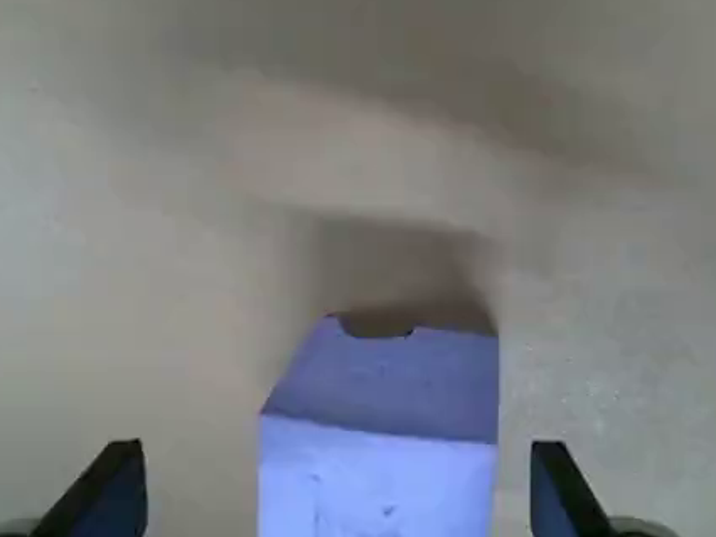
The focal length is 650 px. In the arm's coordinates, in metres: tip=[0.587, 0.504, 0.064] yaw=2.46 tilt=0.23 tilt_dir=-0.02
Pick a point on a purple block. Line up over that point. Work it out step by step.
Purple block: at (379, 500)
Where the gripper would land: (343, 446)
Gap right in the image: about 0.011 m
Gap up in the image: about -0.005 m
Image right, in the arm's axes = (cos(yaw), sin(yaw)) = (cos(2.46), sin(2.46)) = (-0.777, 0.630)
Image up, in the arm's axes = (-sin(yaw), cos(yaw)) = (-0.630, -0.777)
Move = gap right * image right + gap up * image up = 0.011 * (-0.777, 0.630) + (-0.005) * (-0.630, -0.777) = (-0.005, 0.011) m
Target = tip + move = (0.587, 0.504) + (-0.005, 0.011) = (0.582, 0.515) m
Length of the move = sqrt((-0.005)^2 + 0.011^2) = 0.012 m
Lined up before the move (within 0.02 m)? 0.012 < 0.02, so yes
